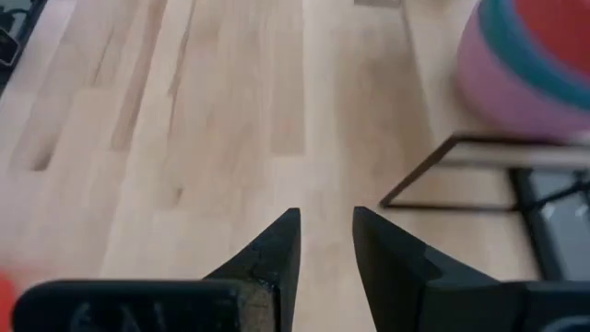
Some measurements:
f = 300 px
**I'm teleoperating. How do I nudge the gripper in its own frame to get to the red bowl near (556, 18)?**
143 millimetres to the right, 77 millimetres up and 100 millimetres forward to get there.

**Checking: how far is the pink bowl near (525, 112) from my camera right now?**
The camera is 220 millimetres from the pink bowl near (525, 112).

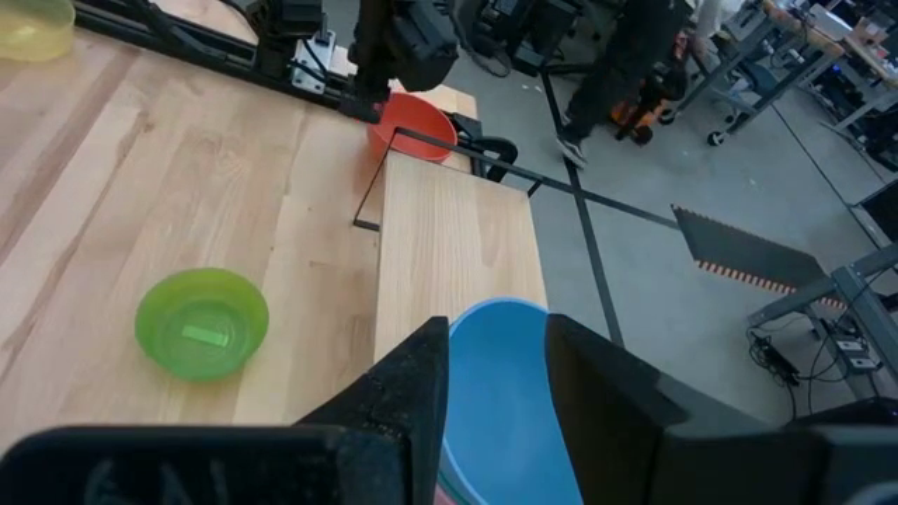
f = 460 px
**I'm teleoperating. How do I nudge the gripper in its own frame to get to the blue bowl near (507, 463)?**
33 millimetres to the right, 204 millimetres down and 165 millimetres forward to get there.

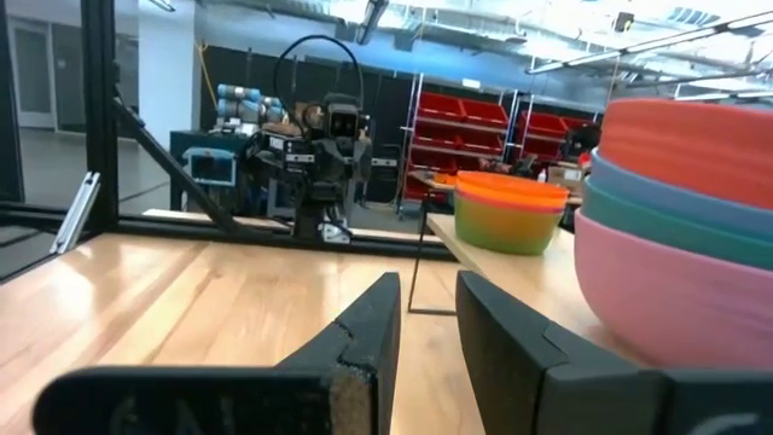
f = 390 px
**I'm teleoperating. How do I nudge the gripper in its own frame to get to the blue bowl near (737, 218)?**
131 millimetres to the right, 2 millimetres up and 51 millimetres forward to get there.

